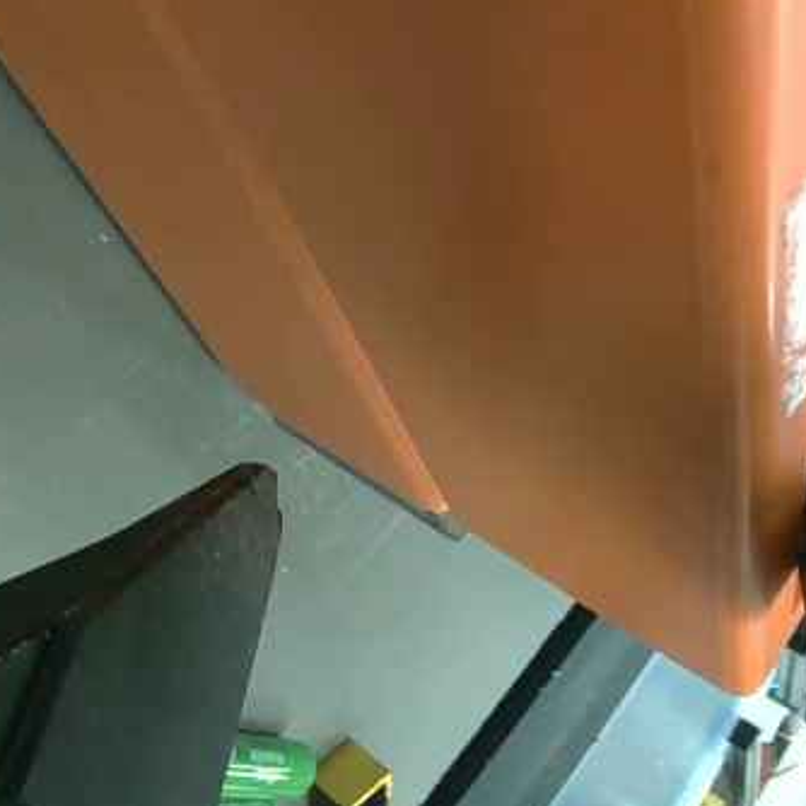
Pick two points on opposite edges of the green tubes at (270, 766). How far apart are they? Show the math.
Actual span ≈ 1.9 cm
Opposite edges: (269, 797), (272, 737)
Span in the image = √((272 - 269)² + (797 - 737)²) = 60 px
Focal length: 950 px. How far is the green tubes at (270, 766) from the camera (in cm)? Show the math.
Distance from the camera = focal length × actual span / span in the image = 950 × 1.9 / 60 = 30.1 cm
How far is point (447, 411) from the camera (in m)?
0.15
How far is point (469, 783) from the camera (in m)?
0.51
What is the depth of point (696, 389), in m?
0.10
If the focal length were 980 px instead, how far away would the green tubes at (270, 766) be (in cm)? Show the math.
Distance from the camera = focal length × actual span / span in the image = 980 × 1.9 / 60 = 31.0 cm
